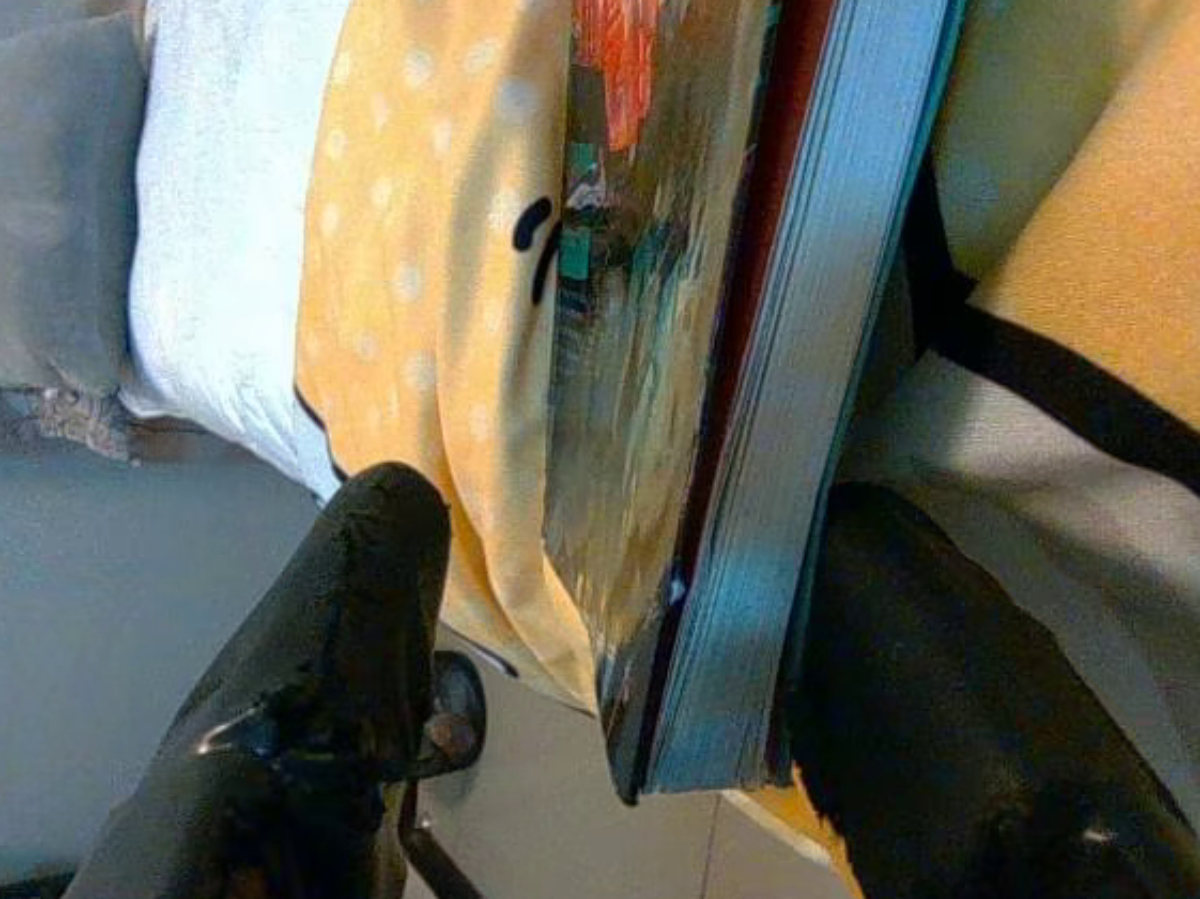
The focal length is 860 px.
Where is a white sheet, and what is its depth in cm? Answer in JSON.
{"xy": [242, 13], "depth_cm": 60.5}
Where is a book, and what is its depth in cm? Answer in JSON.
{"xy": [756, 82], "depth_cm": 7.7}
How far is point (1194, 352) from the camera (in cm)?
7.4
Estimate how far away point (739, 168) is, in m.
0.079
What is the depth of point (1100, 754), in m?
0.061
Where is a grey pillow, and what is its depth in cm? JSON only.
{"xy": [37, 183], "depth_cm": 87.7}
